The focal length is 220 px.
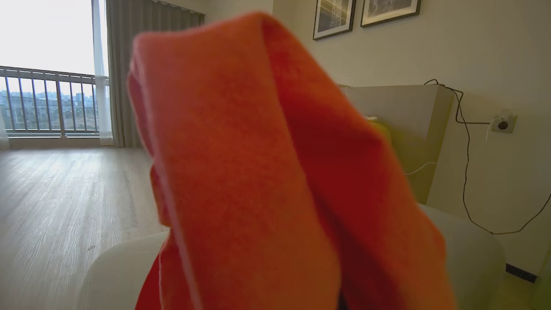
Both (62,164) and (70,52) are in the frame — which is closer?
(62,164)

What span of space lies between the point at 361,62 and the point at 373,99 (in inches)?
21.14

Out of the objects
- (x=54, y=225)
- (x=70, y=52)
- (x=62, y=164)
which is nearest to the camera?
(x=54, y=225)

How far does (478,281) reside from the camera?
0.455 meters

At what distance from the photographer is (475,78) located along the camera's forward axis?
43.52 inches

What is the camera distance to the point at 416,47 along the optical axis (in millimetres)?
1335

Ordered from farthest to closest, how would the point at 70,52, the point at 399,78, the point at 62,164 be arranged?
the point at 70,52 → the point at 62,164 → the point at 399,78

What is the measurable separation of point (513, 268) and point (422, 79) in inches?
42.72

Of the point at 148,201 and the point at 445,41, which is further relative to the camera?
the point at 148,201

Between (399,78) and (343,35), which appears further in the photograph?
(343,35)

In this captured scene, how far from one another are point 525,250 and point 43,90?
14.502 ft

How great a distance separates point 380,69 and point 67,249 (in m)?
2.010

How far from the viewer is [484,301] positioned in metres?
0.435

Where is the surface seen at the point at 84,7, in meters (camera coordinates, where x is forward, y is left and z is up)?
(2.630, 2.314, 1.796)

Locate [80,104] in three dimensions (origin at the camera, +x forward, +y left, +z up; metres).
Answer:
(2.845, 2.498, 0.652)

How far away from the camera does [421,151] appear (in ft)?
3.570

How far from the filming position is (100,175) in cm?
190.7

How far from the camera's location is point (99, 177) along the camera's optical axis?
1862 mm

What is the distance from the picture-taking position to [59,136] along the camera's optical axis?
8.955 ft

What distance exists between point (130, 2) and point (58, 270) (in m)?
3.200

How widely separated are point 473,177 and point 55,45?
4.149m

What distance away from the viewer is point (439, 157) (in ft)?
3.855

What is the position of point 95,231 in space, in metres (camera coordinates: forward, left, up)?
(1.131, 0.910, -0.389)
